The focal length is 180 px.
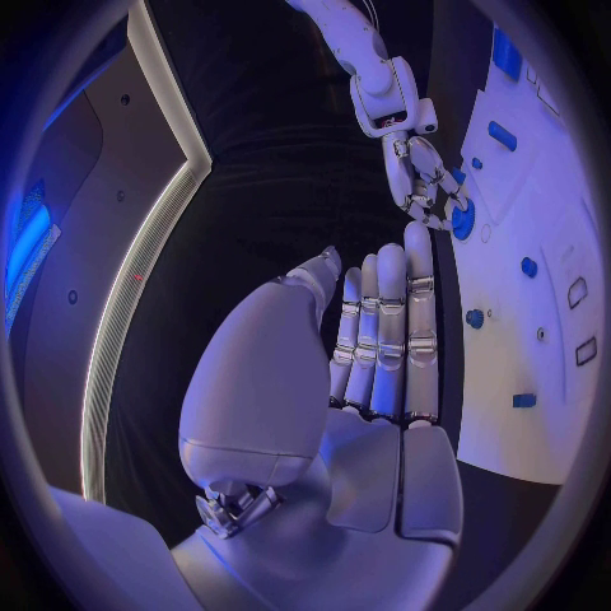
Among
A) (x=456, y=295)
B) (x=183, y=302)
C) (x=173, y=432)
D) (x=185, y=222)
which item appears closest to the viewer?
(x=456, y=295)

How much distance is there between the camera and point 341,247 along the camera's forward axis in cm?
76.5

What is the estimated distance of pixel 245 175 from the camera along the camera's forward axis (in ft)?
3.650

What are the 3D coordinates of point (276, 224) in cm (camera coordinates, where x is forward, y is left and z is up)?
(89.4, 16.9, 35.4)

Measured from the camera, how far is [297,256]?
0.809m

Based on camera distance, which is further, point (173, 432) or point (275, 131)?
point (275, 131)

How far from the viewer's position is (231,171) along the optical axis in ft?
3.878

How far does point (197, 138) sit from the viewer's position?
1.032 meters

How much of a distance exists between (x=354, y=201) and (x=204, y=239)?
36.70 inches

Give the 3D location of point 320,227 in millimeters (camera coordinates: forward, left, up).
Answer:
(828, -59, 314)

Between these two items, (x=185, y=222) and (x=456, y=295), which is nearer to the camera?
(x=456, y=295)

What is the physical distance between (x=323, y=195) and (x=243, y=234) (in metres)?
0.482

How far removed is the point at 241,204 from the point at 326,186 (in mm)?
553

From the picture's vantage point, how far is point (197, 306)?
33.10 inches

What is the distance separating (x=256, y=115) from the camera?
1043mm

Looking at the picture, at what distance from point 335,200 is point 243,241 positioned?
0.530 meters

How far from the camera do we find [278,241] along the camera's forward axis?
2.824 feet

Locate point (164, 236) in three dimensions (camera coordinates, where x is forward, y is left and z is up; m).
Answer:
(1.029, 1.094, 0.432)

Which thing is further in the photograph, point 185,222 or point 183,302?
point 185,222

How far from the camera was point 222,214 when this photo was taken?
1033 mm

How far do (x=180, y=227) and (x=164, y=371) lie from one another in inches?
34.35

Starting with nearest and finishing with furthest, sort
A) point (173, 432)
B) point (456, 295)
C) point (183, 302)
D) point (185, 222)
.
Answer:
point (456, 295)
point (173, 432)
point (183, 302)
point (185, 222)

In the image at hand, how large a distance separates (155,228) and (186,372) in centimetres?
91.9
